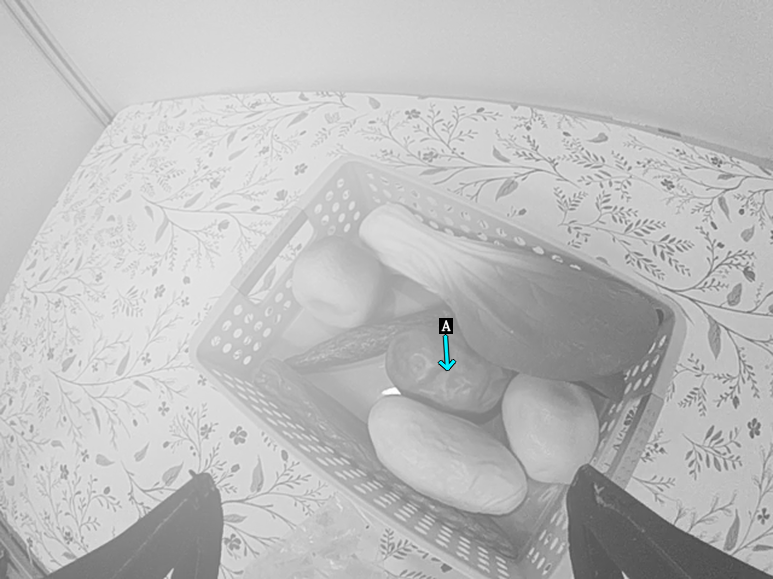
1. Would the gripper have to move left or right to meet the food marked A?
It's right for the food marked A.
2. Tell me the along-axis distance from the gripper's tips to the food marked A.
It's 155 mm.
